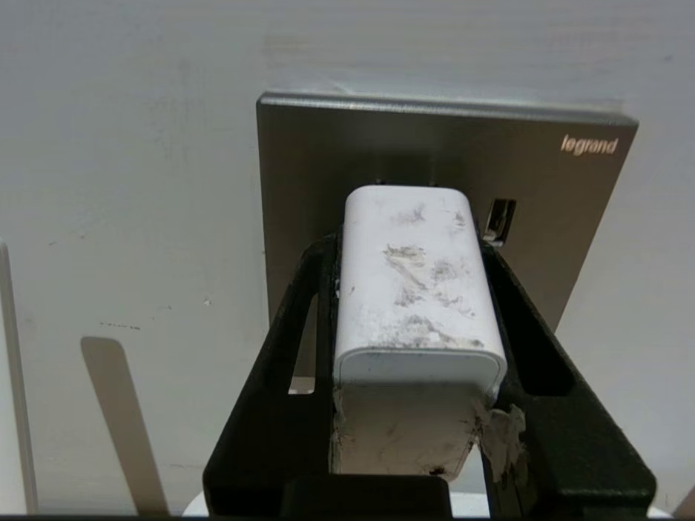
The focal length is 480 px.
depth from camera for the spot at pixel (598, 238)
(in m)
0.141 m
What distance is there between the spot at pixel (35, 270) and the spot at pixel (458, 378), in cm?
13.8 cm
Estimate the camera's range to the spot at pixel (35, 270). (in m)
0.154 m
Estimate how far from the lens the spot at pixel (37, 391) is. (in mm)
188 mm
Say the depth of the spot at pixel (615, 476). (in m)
0.065 m
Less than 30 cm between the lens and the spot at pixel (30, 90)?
Yes
